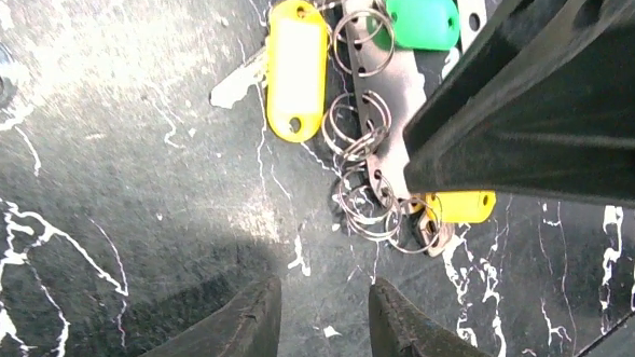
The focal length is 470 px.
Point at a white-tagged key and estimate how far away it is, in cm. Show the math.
Location: (248, 74)
Edge pixels: (215, 105), (267, 61)
Span in the image = √((267 - 215)² + (105 - 61)²) = 68 px
Physical span ≈ 2.4 cm
Depth = focal length × physical span / span in the image = 470 × 2.4 / 68 = 16.6 cm
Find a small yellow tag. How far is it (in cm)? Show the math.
Location: (299, 31)
Edge pixels: (268, 69), (325, 71)
Span in the image = √((325 - 268)² + (71 - 69)²) = 57 px
Physical span ≈ 2.1 cm
Depth = focal length × physical span / span in the image = 470 × 2.1 / 57 = 17.3 cm
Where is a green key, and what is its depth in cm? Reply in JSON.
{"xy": [423, 12], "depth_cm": 18.8}
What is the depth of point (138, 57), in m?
0.142
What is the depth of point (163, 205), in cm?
15.1
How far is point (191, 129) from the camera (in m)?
0.153
